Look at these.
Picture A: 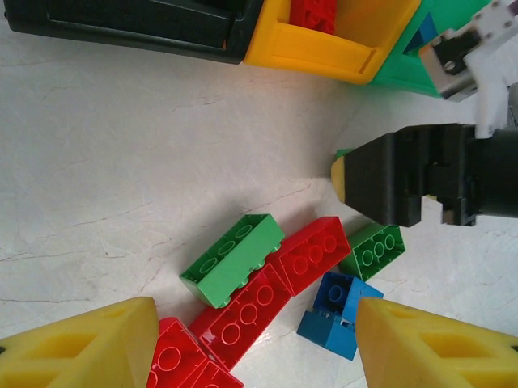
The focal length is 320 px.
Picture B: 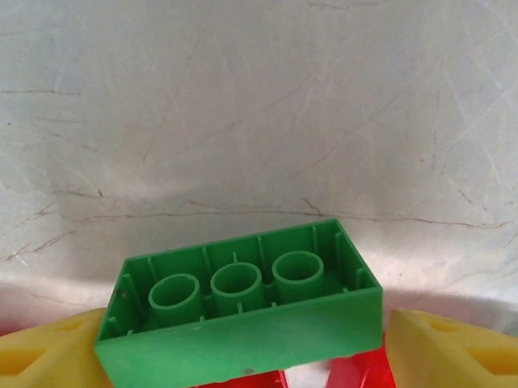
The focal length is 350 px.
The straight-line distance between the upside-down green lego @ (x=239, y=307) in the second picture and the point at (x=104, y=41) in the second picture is 6.7cm.
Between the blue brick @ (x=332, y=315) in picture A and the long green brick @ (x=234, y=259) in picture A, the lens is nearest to the long green brick.
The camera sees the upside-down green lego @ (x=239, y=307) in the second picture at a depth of 7.9cm.
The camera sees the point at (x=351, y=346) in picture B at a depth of 8.3cm.
